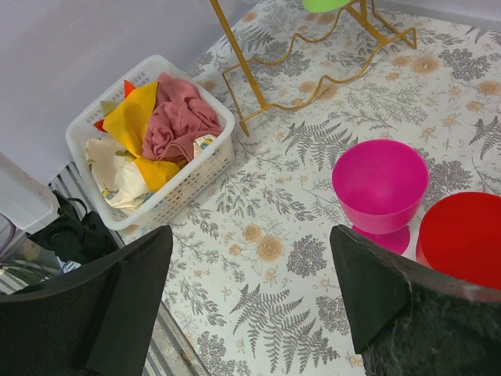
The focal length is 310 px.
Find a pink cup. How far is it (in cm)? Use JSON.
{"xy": [380, 176], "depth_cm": 34.6}
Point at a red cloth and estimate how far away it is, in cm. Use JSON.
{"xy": [183, 117], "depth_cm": 51.3}
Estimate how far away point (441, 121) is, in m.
0.466
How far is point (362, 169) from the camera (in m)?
0.337
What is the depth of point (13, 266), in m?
0.680
